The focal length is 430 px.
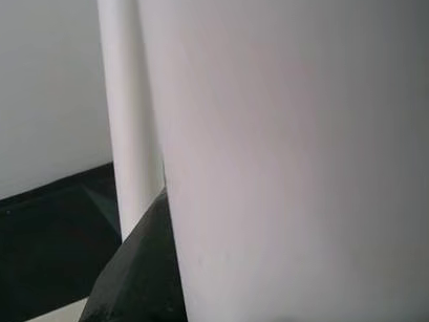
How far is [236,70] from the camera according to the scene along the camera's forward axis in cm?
4.7

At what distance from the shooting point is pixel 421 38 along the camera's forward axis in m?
0.04

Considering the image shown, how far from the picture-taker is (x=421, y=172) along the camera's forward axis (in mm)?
47

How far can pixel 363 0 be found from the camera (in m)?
0.04

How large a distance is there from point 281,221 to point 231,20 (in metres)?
0.03

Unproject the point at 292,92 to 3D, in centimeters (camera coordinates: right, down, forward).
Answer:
(0.9, -0.7, 4.6)

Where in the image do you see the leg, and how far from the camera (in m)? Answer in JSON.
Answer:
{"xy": [311, 140], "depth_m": 0.047}

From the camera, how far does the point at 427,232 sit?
5.2cm

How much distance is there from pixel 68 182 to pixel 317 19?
0.56 meters

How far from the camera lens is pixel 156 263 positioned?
0.06 meters

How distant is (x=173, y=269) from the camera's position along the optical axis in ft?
0.20

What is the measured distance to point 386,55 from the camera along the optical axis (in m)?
0.04

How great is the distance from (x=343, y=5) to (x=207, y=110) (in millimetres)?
19

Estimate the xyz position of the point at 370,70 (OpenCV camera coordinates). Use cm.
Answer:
(1.6, -0.9, 4.3)

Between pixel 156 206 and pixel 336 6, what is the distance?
5.0 cm
